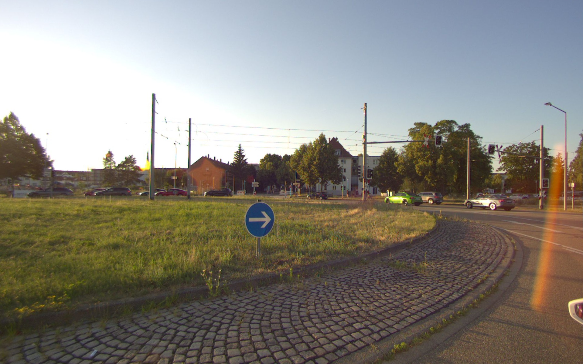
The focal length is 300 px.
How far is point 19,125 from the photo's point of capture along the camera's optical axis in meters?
56.4

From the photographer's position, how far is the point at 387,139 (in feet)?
88.4

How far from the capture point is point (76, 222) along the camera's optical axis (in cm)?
838

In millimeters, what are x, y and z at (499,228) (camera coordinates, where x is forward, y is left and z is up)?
(11524, -7910, -1628)

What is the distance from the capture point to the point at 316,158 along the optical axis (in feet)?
184

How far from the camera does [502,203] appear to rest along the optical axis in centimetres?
2682

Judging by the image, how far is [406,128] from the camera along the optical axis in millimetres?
55090

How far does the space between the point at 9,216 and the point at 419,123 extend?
54.0 metres

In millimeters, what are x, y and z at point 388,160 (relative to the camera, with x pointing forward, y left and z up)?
(59343, -18893, 4479)

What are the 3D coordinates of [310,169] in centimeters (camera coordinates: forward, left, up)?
(5784, -326, 274)

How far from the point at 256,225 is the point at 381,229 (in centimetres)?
486

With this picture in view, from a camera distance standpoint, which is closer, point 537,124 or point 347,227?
point 347,227

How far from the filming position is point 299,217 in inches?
435

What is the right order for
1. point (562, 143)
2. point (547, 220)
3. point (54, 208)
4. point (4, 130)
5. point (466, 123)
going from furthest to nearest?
1. point (4, 130)
2. point (466, 123)
3. point (562, 143)
4. point (547, 220)
5. point (54, 208)

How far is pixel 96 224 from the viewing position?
8.10 m

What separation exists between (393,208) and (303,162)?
41.3m

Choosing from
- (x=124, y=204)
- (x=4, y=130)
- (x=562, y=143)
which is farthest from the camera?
(x=4, y=130)

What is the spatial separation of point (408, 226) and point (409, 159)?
41.9m

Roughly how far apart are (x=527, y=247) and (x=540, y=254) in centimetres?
95

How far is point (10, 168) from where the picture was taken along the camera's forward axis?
55.7 m

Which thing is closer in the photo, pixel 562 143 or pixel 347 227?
pixel 347 227

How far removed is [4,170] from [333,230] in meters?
74.1

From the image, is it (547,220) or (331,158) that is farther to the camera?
(331,158)
